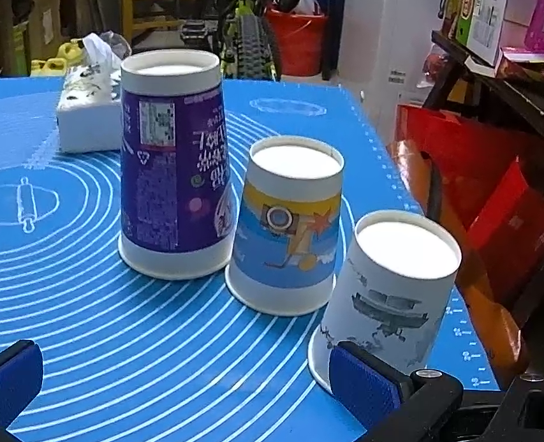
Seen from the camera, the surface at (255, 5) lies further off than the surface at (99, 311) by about 87 centimeters.
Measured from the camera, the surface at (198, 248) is 28 centimeters away.
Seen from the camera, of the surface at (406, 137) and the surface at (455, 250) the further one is the surface at (406, 137).
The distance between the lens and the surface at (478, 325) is 67 centimeters.
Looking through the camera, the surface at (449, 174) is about 104 centimeters away.
